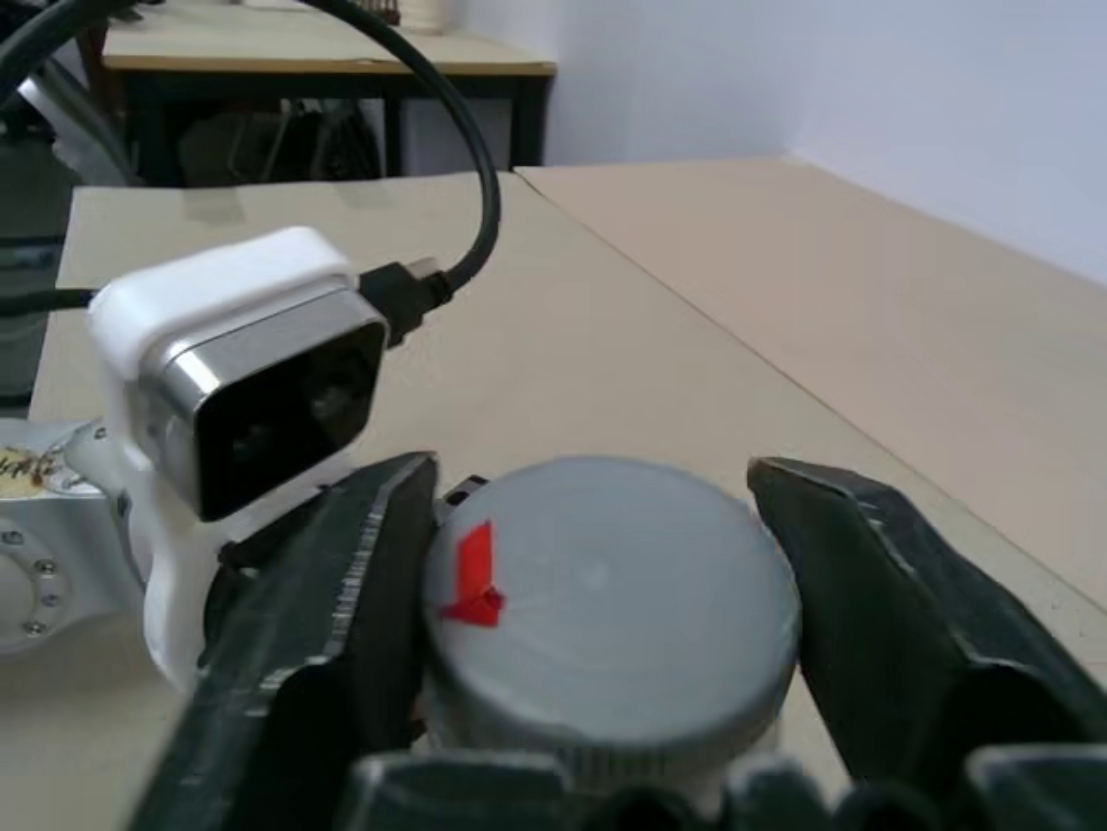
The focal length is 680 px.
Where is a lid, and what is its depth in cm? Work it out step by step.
Location: (604, 605)
Edges: (422, 610), (798, 638)
Size in the image = √((798 − 422)² + (638 − 610)²) = 377 px
Physical size ≈ 4.3 cm
Depth = focal length × physical size ÷ size in the image = 680 × 4.3 ÷ 377 = 7.8 cm
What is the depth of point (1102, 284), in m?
0.565
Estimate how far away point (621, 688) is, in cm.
7.1
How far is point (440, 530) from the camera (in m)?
0.090
